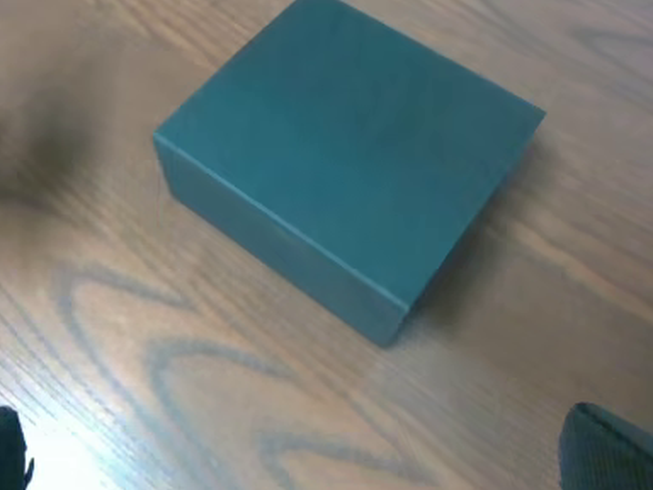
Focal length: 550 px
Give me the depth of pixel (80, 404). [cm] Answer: 35.5 centimeters.
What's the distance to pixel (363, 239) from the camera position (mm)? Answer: Close to 330 millimeters.
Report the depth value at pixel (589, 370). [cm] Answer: Depth: 39.5 centimeters.
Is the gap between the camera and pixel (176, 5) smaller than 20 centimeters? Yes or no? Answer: No.
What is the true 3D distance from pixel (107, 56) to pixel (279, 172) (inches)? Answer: Straight line: 10.0 inches.
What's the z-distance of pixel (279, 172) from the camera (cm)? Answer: Pixel (279, 172) sits about 34.8 centimeters away.
